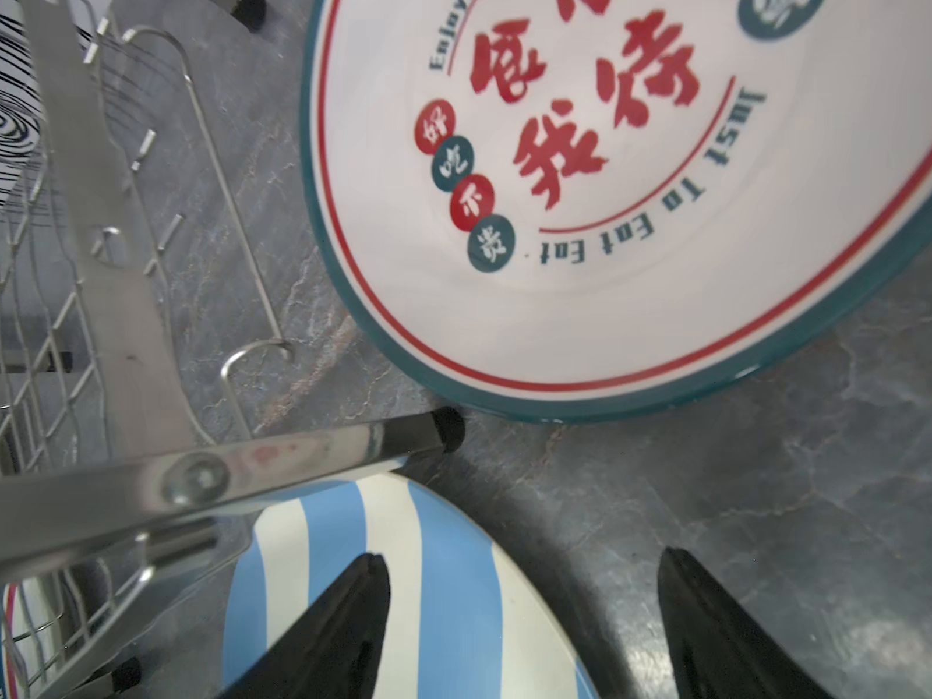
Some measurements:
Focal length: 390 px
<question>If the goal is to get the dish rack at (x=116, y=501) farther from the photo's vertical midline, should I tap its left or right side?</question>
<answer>Right.</answer>
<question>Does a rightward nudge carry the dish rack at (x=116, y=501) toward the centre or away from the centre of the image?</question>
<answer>Toward the centre.</answer>
